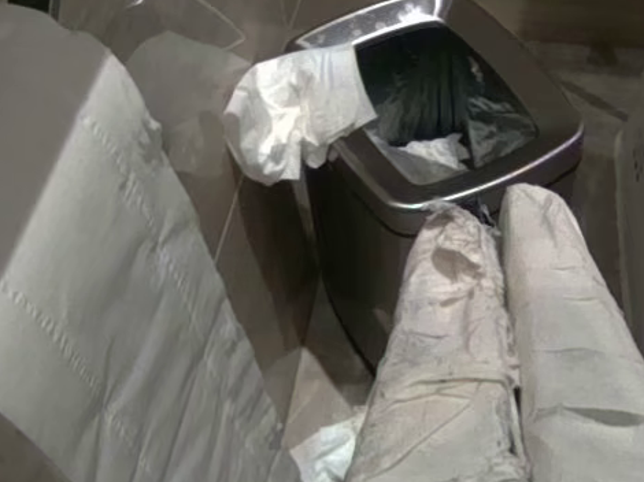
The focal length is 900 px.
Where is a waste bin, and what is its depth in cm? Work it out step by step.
Position in the image: (478, 130)
Edge pixels: (312, 221), (518, 41)
Apparent span = sqrt((518 - 312)**2 + (221 - 41)**2) = 274 px
True span ~ 22.4 cm
Distance from the camera = focal length * true span / apparent span = 900 * 22.4 / 274 = 73.6 cm
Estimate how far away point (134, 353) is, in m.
0.268
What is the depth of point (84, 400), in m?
0.239
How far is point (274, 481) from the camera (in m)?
0.428
